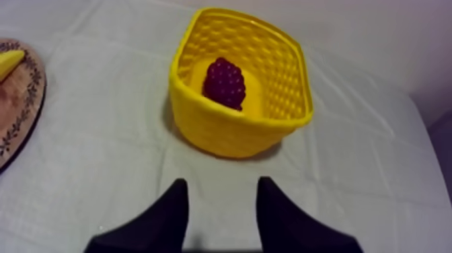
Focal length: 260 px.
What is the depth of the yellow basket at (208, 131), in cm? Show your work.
Real size ≈ 17.1 cm
Edges: (173, 59), (310, 118)
Size in pixels = √((310 − 173)² + (118 − 59)²) = 149 px
Depth = focal length × real size ÷ size in pixels = 260 × 17.1 ÷ 149 = 29.8 cm
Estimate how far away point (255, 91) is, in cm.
45.0
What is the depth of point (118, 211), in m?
0.27
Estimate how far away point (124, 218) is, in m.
0.26
